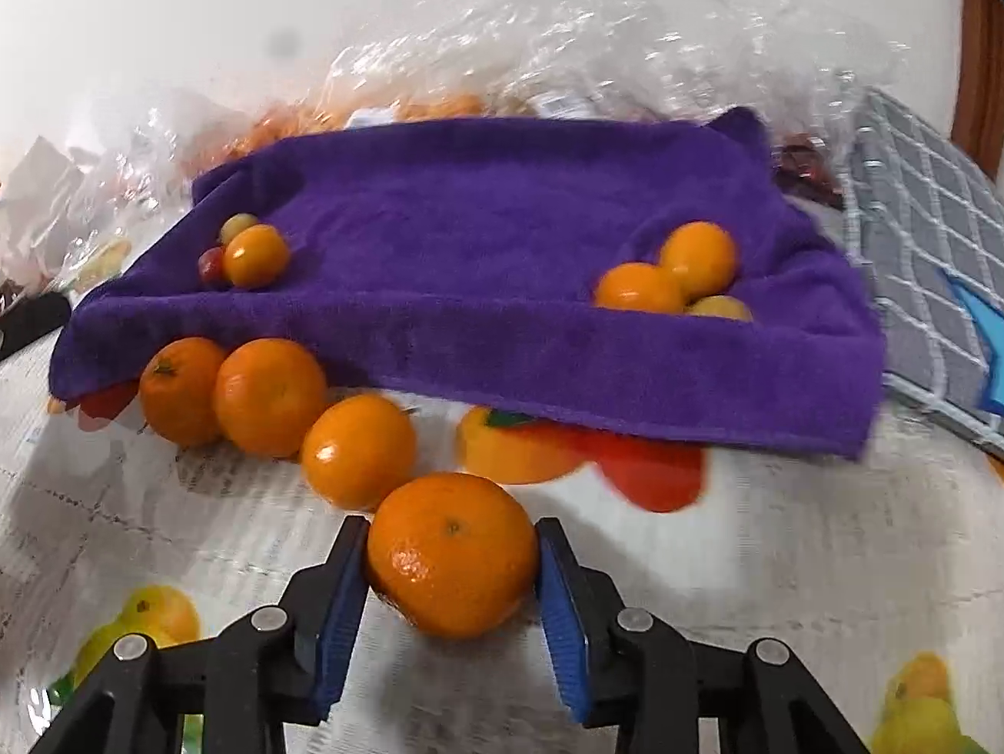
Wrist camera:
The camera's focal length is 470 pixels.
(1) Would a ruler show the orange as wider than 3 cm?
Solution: Yes
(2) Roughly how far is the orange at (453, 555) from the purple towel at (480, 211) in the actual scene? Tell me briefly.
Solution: approx 20.6 cm
